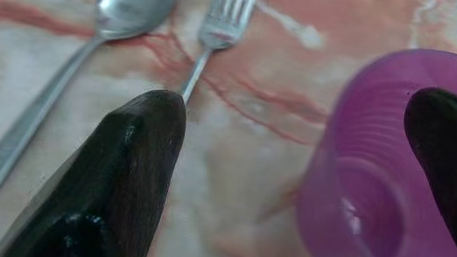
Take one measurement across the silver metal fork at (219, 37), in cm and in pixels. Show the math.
True span ≈ 2.2 cm
Opposite edges: (200, 29), (236, 44)
Apparent span = √((236 - 200)² + (44 - 29)²) = 39 px
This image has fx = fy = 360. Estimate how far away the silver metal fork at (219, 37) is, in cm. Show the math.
Depth = focal length × true span / apparent span = 360 × 2.2 / 39 = 20.3 cm
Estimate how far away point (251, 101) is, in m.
0.186
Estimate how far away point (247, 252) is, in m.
0.150
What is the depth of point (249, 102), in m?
0.185
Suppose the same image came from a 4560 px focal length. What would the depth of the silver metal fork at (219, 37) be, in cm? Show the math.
Depth = focal length × true span / apparent span = 4560 × 2.2 / 39 = 257.2 cm
